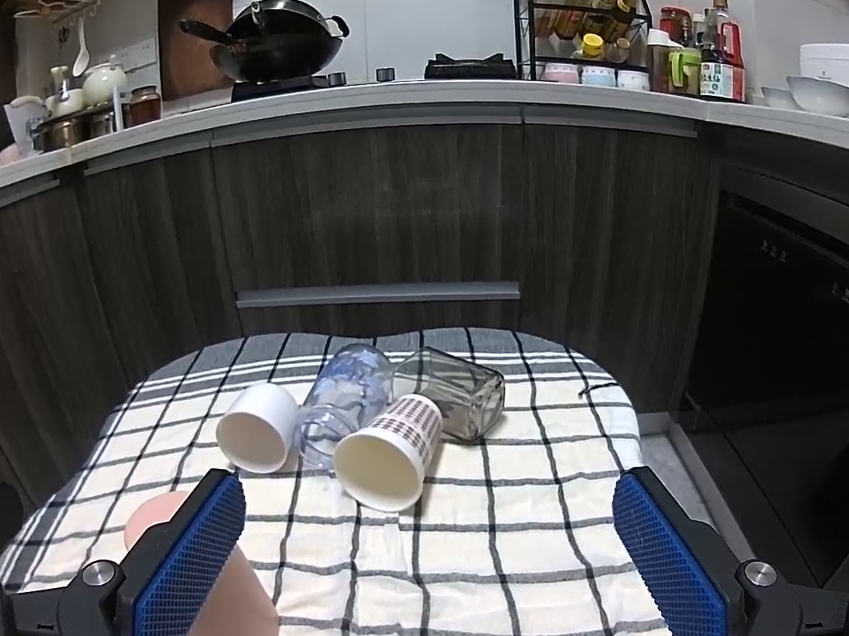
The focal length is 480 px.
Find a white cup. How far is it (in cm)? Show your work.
Position in the image: (380, 463)
Endpoints: (348, 435), (429, 462)
Size in pixels = √((429 − 348)² + (462 − 435)²) = 85 px
Physical size ≈ 6.5 cm
Distance = focal length × physical size / size in pixels = 480 × 6.5 / 85 = 36.7 cm
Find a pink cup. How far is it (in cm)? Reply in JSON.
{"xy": [234, 630], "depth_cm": 22.2}
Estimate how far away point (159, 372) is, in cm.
57.4
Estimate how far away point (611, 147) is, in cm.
79.6
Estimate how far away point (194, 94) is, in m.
1.218
